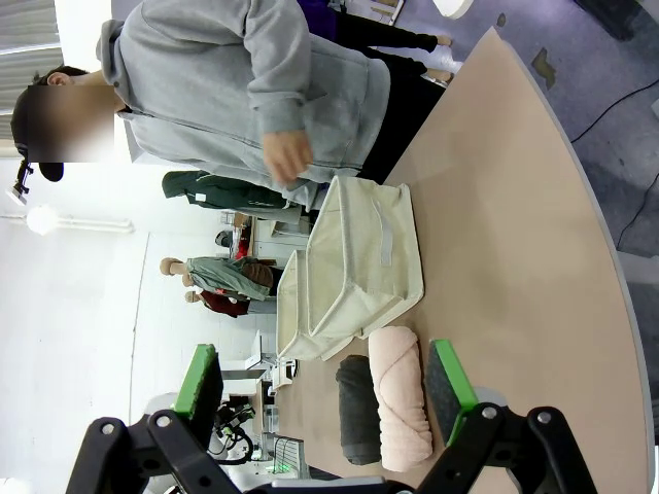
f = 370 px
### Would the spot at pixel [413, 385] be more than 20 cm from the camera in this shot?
yes

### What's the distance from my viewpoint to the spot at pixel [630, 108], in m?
about 0.825 m

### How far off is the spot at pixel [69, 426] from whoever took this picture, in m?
about 3.223 m

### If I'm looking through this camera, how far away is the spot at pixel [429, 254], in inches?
about 22.1 in

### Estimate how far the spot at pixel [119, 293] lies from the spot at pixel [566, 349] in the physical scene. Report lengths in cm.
about 495.4 cm

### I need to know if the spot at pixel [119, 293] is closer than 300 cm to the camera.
no

